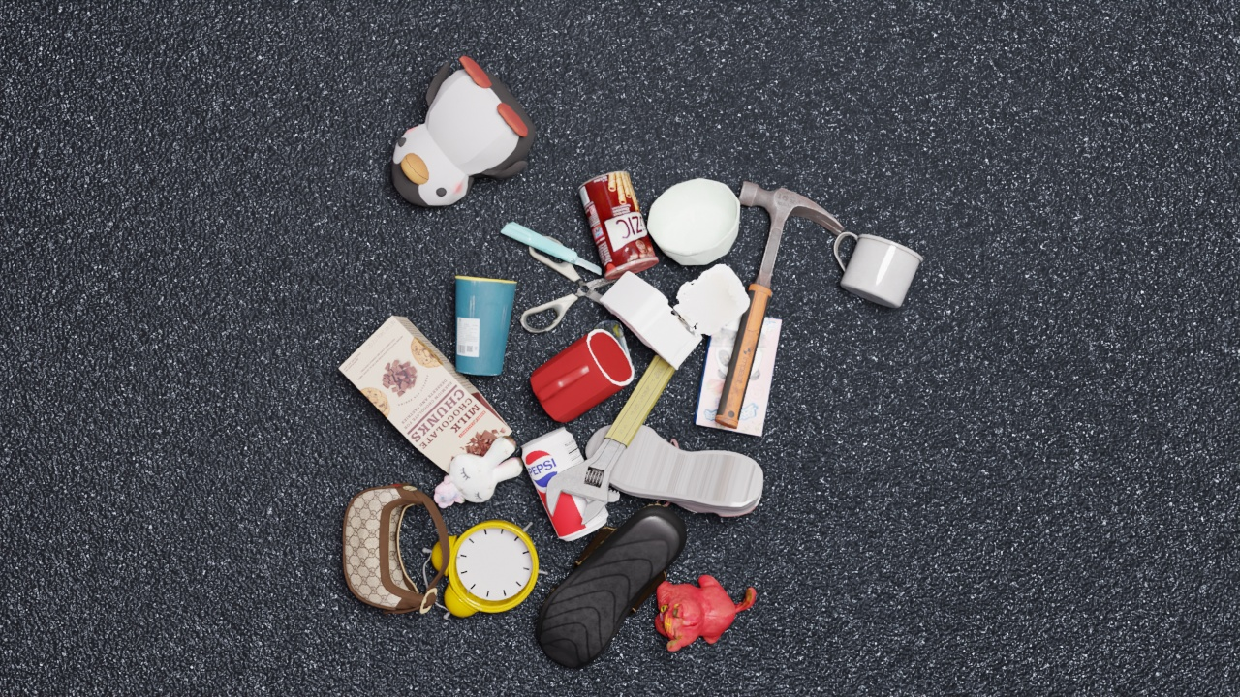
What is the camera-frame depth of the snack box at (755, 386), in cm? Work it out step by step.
Edge pixels: (767, 316), (746, 434)
Actual span across the view ~ 15.5 cm
Span in the image = sqrt((767 - 746)**2 + (434 - 316)**2) = 120 px
Focal length ~ 890 px
Depth = focal length * actual span / span in the image = 890 * 15.5 / 120 = 115.0 cm
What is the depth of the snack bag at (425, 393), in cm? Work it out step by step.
Edge pixels: (368, 338), (482, 455)
Actual span across the view ~ 20.9 cm
Span in the image = sqrt((482 - 368)**2 + (455 - 338)**2) = 163 px
Depth = focal length * actual span / span in the image = 890 * 20.9 / 163 = 114.1 cm
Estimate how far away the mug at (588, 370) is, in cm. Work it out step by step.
Edge pixels: (540, 405), (626, 348)
Actual span across the view ~ 12.6 cm
Span in the image = sqrt((626 - 540)**2 + (405 - 348)**2) = 103 px
Depth = focal length * actual span / span in the image = 890 * 12.6 / 103 = 108.9 cm
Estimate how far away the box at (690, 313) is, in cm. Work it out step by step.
Edge pixels: (645, 345), (726, 265)
Actual span across the view ~ 13.8 cm
Span in the image = sqrt((726 - 645)**2 + (345 - 265)**2) = 114 px
Depth = focal length * actual span / span in the image = 890 * 13.8 / 114 = 107.7 cm
